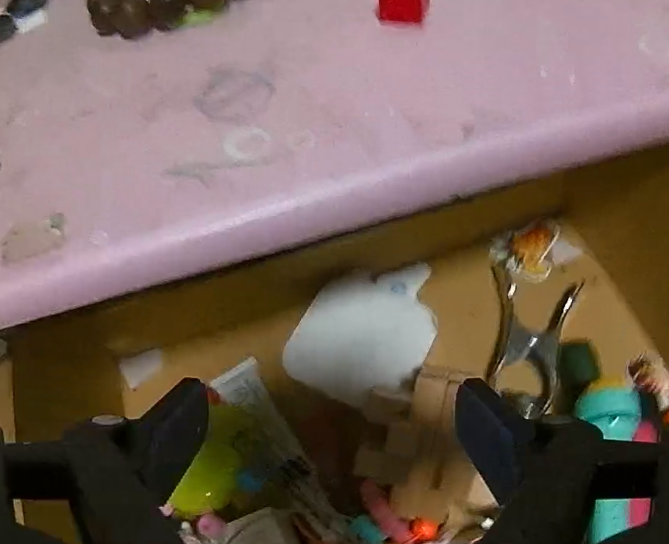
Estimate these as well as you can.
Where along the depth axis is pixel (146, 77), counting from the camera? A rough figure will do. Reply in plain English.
From the look of it, pixel (146, 77) is 23 cm from the camera.

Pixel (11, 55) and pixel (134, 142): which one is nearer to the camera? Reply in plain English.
Looking at pixel (11, 55) and pixel (134, 142), what sits nearer the lens is pixel (134, 142).

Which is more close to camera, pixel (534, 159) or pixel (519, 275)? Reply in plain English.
Of pixel (534, 159) and pixel (519, 275), the lower depth value goes to pixel (534, 159).

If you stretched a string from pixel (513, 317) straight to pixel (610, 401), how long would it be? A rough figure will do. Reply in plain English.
Pixel (610, 401) lies at a distance from pixel (513, 317) of about 9 cm.

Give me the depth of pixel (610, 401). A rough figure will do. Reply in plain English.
The photo places pixel (610, 401) at a depth of 27 cm.

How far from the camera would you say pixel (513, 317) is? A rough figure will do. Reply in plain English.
The camera sees pixel (513, 317) at a depth of 34 cm.

